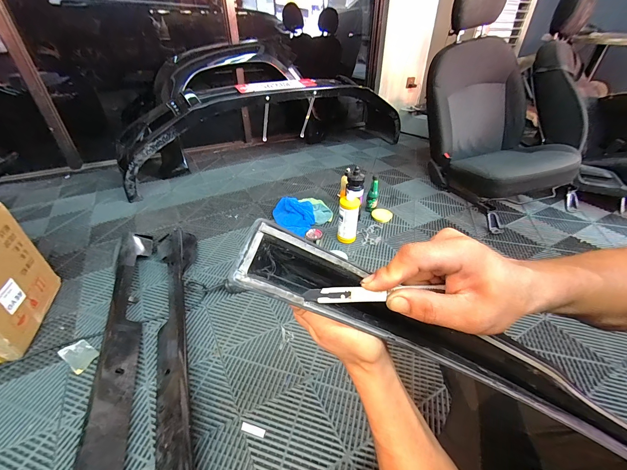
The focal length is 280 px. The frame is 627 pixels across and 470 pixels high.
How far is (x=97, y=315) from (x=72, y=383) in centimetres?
24.0

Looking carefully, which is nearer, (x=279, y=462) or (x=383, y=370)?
(x=383, y=370)

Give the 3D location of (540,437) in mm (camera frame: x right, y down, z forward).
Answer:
(334, 298, 414)

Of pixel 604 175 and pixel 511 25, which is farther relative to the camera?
pixel 511 25

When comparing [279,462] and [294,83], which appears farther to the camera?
[294,83]

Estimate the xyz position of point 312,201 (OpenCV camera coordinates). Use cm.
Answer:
(-0.4, -17.1, 142.2)

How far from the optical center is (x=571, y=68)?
1.342 meters

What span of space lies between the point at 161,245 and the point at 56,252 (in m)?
0.442

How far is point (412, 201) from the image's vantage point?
1518 mm

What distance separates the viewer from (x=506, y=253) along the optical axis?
4.055 ft

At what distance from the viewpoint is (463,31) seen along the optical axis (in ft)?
4.407

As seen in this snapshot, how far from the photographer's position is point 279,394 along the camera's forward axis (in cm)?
75.2

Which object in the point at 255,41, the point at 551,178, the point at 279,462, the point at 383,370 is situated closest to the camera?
the point at 383,370

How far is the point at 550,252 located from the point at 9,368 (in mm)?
1947

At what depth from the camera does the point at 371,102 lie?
182.0 cm

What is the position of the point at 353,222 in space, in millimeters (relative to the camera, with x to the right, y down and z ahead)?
(169, -52, 1188)

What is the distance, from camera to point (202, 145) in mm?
2086

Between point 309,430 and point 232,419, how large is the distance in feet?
0.636

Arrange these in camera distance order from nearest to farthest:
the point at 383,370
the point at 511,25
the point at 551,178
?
the point at 383,370
the point at 551,178
the point at 511,25

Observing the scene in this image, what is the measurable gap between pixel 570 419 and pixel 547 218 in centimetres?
139.8

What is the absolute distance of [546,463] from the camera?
1.299ft

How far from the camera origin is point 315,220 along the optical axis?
1.342 m

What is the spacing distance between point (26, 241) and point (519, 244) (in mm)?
1864
